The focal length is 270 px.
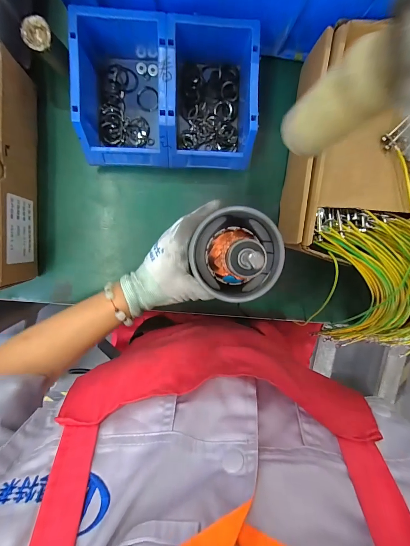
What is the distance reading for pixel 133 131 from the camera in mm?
382

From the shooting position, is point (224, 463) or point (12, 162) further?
point (12, 162)

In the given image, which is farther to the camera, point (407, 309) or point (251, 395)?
point (407, 309)

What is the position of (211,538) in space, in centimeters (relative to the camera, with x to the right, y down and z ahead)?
(0.3, 13.4, 13.8)

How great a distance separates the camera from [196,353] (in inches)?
10.06

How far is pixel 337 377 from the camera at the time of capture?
4.011 ft

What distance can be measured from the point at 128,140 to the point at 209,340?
0.292m

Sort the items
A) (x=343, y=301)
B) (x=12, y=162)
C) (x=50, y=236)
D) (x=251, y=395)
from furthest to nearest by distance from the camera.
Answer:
1. (x=343, y=301)
2. (x=50, y=236)
3. (x=12, y=162)
4. (x=251, y=395)

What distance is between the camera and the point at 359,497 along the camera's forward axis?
16.9cm

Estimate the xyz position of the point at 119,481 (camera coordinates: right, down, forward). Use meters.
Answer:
(-0.052, 0.127, 0.167)

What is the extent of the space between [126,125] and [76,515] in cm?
41.1

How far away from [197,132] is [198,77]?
0.077 meters

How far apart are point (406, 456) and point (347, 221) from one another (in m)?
0.267

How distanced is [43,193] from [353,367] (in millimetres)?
1287

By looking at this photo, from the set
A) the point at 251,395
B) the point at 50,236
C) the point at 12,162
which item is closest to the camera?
the point at 251,395

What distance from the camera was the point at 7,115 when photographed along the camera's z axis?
29.9 cm

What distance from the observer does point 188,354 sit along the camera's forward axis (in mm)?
252

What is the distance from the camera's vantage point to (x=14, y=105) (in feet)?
1.015

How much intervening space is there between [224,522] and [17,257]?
1.119 feet

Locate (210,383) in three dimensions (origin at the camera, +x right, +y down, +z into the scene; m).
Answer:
(0.005, 0.093, 0.229)

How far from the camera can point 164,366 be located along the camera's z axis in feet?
0.770

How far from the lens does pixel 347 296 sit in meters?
0.429

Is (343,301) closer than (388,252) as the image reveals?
No
